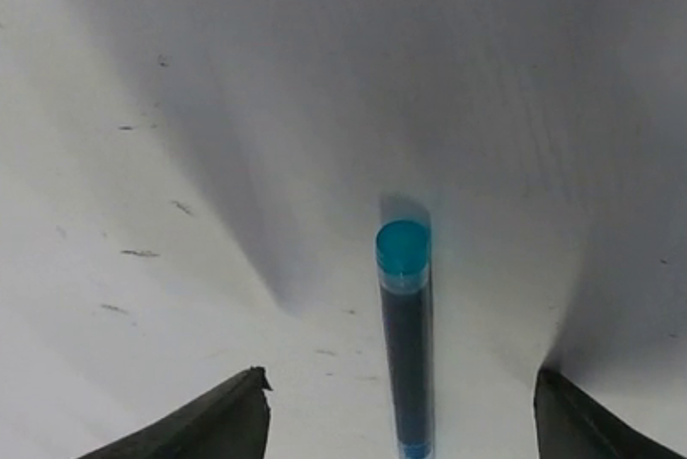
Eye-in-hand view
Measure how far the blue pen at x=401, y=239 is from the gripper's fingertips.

4.2 centimetres

